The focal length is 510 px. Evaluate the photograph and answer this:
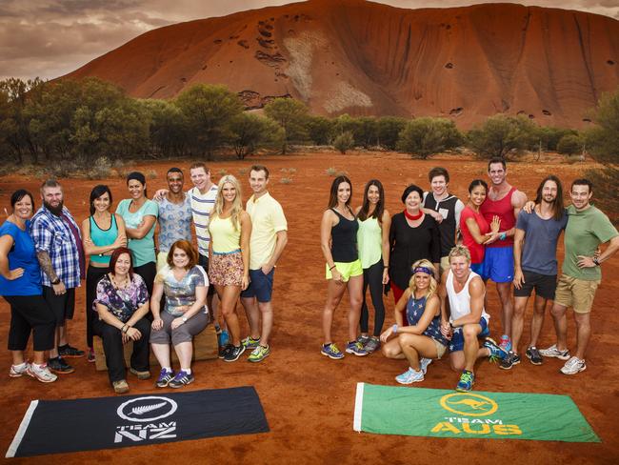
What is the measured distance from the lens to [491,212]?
580 centimetres

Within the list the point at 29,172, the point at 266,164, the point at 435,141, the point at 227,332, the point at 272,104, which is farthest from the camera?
the point at 272,104

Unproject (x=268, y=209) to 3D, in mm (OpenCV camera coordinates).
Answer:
(-447, -252, 5535)

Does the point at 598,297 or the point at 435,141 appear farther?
the point at 435,141

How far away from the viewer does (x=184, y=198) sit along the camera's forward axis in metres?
5.84

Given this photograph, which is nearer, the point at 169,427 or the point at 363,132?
the point at 169,427

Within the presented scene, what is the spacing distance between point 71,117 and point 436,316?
3051 centimetres

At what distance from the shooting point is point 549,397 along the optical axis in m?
4.91

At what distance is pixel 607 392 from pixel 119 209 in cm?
543

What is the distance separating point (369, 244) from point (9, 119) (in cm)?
2519

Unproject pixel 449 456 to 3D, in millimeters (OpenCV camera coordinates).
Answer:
(1094, 1747, 3994)

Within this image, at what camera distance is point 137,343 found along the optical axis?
5.36 m

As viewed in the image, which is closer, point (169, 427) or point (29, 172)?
point (169, 427)

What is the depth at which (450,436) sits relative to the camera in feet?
14.0

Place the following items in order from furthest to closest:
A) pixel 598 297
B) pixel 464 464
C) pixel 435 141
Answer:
pixel 435 141 > pixel 598 297 > pixel 464 464

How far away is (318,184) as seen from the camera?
22672 millimetres

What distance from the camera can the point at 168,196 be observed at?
19.1 feet

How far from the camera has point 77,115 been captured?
2978 cm

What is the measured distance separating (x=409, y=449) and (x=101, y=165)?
2536 centimetres

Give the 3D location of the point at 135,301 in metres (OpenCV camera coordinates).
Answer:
(-1.82, 0.72, 5.38)

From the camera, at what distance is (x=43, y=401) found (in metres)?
4.82

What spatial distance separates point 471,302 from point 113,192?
17.3 m

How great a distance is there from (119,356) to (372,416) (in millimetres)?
2547
